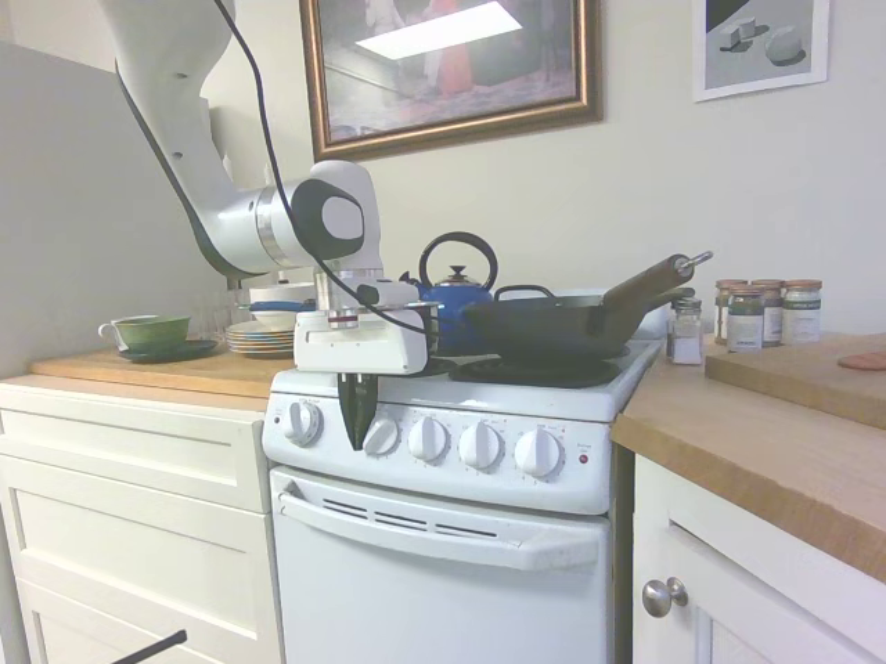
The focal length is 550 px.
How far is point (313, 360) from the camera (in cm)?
70.7
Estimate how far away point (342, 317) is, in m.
0.656
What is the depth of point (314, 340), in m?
0.703
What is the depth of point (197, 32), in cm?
44.5
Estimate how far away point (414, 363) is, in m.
0.623
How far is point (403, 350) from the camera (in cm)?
61.5
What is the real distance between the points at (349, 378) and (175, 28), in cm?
40.0
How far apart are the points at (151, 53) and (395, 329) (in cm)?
33.7
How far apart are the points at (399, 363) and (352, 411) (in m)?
0.109
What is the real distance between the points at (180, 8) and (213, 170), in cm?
18.3
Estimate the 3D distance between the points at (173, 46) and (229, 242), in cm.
19.5
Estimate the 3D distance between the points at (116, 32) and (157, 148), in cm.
11.5
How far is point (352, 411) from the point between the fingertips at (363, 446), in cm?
4.8
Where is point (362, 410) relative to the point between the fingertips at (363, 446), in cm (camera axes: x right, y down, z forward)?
0.1, -4.8, -2.0
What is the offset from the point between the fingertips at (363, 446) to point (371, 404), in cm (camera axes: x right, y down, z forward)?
1.2, -5.4, -1.1
